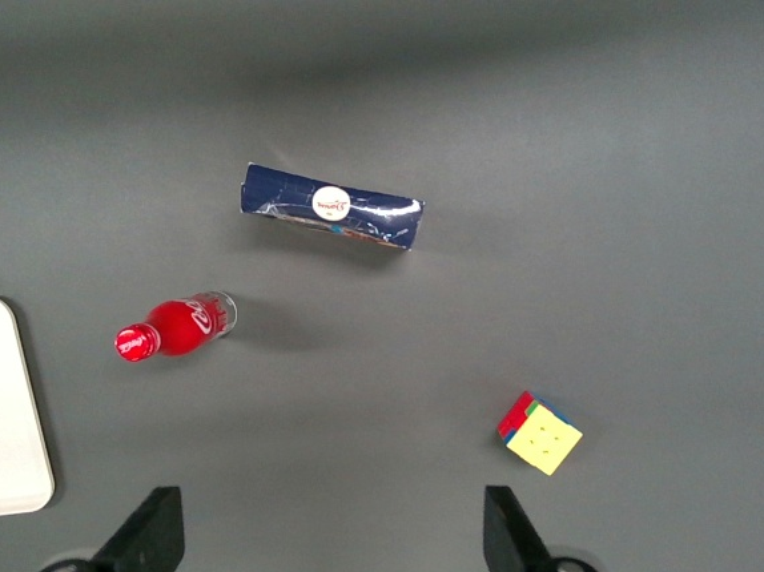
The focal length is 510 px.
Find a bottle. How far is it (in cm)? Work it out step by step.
Position in the image: (177, 326)
Edge pixels: (163, 302), (187, 351)
Size in the image = √((187 - 163)² + (351 - 302)²) = 55 px
Physical size ≈ 4.9 cm
Distance from the camera = focal length × physical size / size in the image = 510 × 4.9 / 55 = 45.4 cm
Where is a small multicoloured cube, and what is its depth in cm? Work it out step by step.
Position in the image: (533, 429)
Edge pixels: (508, 412), (566, 455)
Size in the image = √((566 - 508)² + (455 - 412)²) = 72 px
Physical size ≈ 7.2 cm
Distance from the camera = focal length × physical size / size in the image = 510 × 7.2 / 72 = 51.0 cm
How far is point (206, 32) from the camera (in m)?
0.538
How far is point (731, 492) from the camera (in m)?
0.580
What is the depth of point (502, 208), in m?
0.548
